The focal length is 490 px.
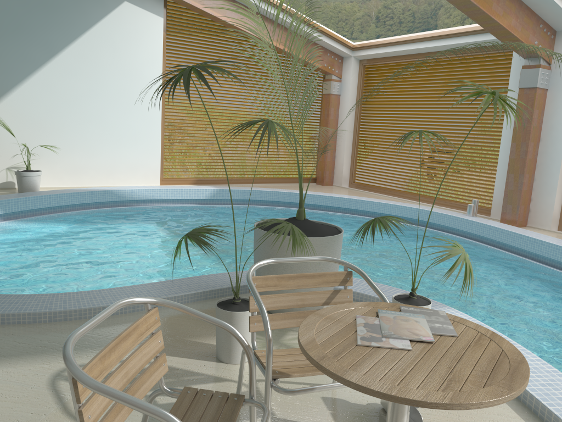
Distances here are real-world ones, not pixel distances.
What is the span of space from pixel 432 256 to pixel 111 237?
4392mm

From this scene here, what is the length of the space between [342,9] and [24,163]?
11738 millimetres

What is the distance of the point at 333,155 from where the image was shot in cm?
1188

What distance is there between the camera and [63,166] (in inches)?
349

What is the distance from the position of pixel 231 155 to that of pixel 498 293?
13.1 metres

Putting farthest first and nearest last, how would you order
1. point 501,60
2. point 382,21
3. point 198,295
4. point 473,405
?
point 382,21 → point 501,60 → point 198,295 → point 473,405

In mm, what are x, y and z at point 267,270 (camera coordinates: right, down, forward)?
(-94, 416, 3401)

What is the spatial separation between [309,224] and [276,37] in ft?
26.1

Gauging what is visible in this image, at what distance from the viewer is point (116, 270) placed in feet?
17.1

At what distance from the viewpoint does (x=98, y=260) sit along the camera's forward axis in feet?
18.1

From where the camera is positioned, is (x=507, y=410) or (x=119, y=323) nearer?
(x=507, y=410)

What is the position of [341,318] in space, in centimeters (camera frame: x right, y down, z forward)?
(21, 38, 170)

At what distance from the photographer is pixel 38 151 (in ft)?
28.2

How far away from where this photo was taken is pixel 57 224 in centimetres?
716

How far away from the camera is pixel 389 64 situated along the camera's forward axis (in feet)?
36.1

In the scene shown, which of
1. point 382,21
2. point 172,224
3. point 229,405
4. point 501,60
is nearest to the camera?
point 229,405

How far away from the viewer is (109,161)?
9293 millimetres

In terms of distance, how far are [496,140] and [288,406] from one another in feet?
25.9

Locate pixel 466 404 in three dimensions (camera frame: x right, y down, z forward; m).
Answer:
(0.46, 0.48, 1.21)

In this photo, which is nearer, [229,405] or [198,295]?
[229,405]

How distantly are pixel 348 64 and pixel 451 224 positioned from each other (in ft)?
16.5

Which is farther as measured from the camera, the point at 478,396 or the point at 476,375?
the point at 476,375

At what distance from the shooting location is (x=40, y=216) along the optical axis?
762cm
